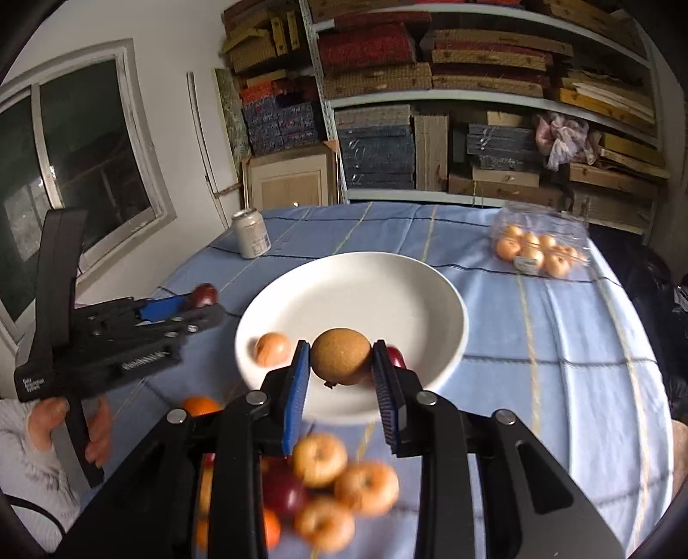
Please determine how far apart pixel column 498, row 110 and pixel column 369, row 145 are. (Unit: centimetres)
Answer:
Pixel column 498, row 110 and pixel column 369, row 145 are 70.9 centimetres apart.
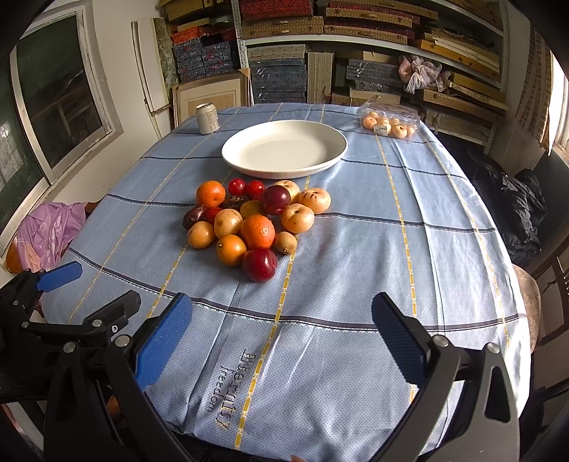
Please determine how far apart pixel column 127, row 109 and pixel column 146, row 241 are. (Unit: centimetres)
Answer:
Pixel column 127, row 109 and pixel column 146, row 241 are 140.8 centimetres apart.
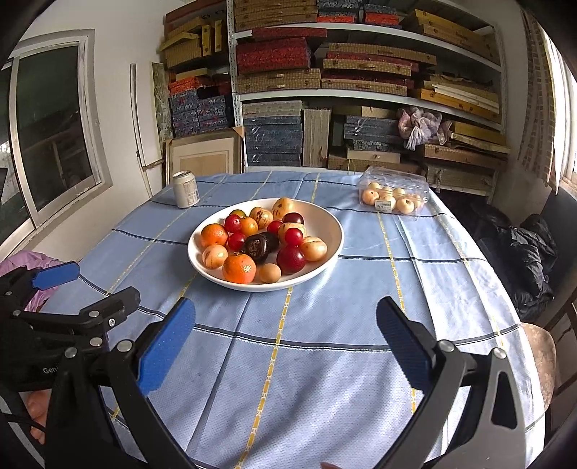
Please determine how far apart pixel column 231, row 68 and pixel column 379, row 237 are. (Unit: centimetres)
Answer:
Pixel column 231, row 68 and pixel column 379, row 237 are 141.6 centimetres apart.
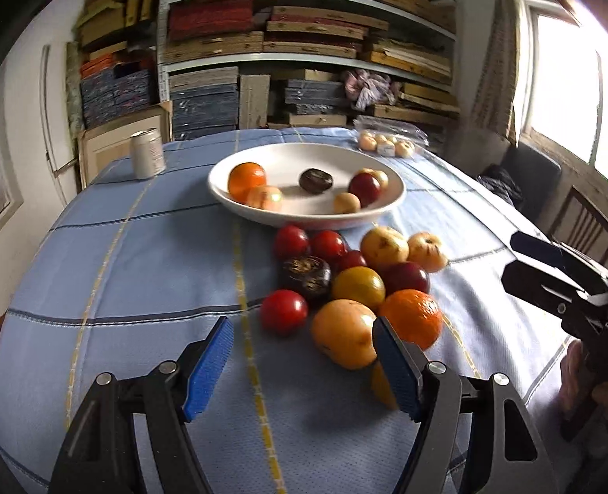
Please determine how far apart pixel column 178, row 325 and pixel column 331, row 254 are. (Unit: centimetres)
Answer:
Pixel column 178, row 325 and pixel column 331, row 254 are 13.7 centimetres apart.
